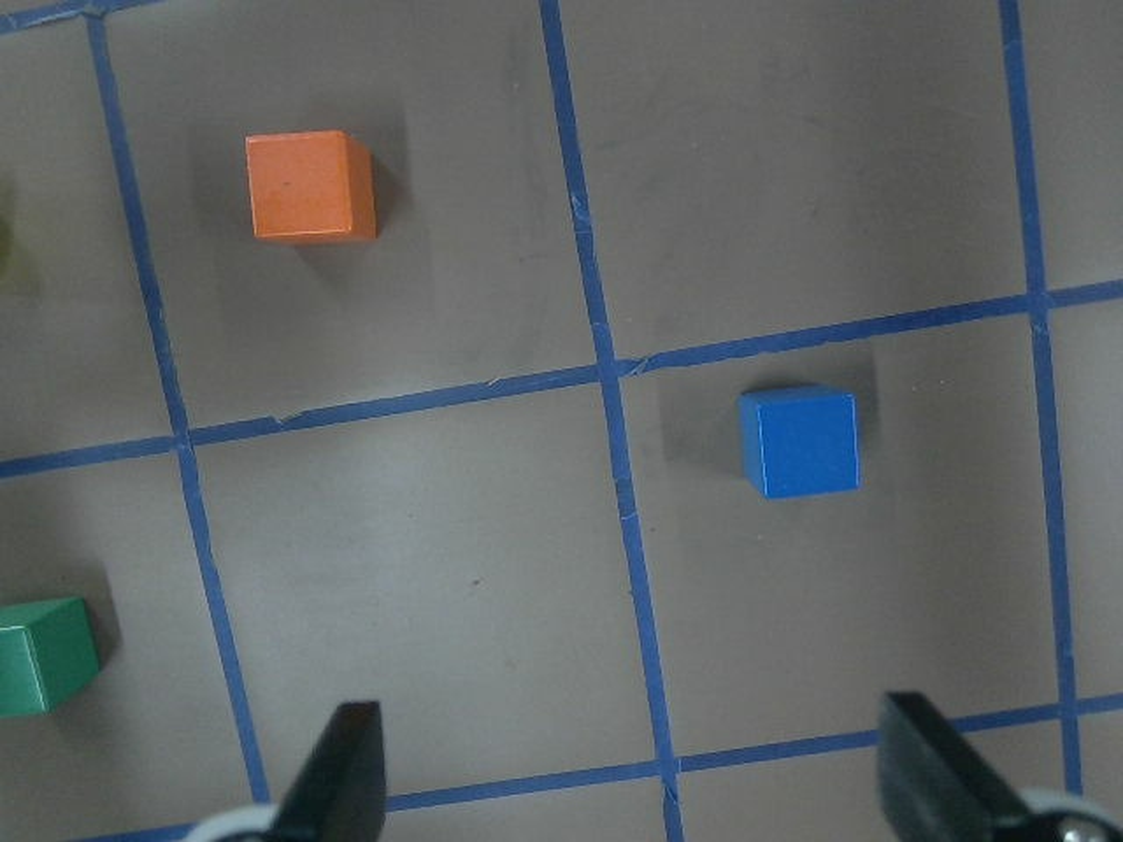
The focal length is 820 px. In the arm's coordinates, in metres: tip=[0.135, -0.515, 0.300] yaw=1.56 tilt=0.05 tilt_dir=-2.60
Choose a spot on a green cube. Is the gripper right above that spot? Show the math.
Green cube: pixel (48, 656)
Going straight down, the gripper lands at: (602, 486)
Gap right in the picture ≈ -0.304 m
Gap up in the picture ≈ -0.084 m
Picture right, in the arm's axes = (cos(yaw), sin(yaw)) = (cos(1.56), sin(1.56)) = (0.011, 1.000)
Picture up, in the arm's axes = (-sin(yaw), cos(yaw)) = (-1.000, 0.011)
Move = gap right · picture right + gap up · picture up = -0.304 · (0.011, 1.000) + (-0.084) · (-1.000, 0.011) = (0.081, -0.305) m
New position = tip + move = (0.135, -0.515) + (0.081, -0.305) = (0.216, -0.820) m
Distance to move = √(0.081² + (-0.305)²) = 0.316 m
Lined up (within 0.02 m)? 0.316 ≥ 0.02, so no
